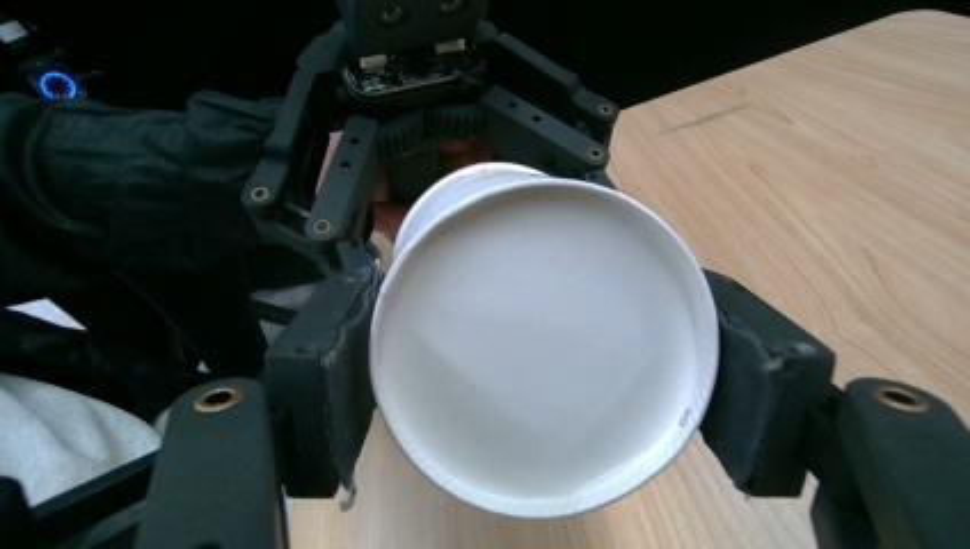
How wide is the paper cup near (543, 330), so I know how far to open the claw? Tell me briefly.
To fit around the paper cup near (543, 330), the fingers should spread 5 centimetres.
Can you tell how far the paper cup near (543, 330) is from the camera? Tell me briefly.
The camera sees the paper cup near (543, 330) at a depth of 8 centimetres.
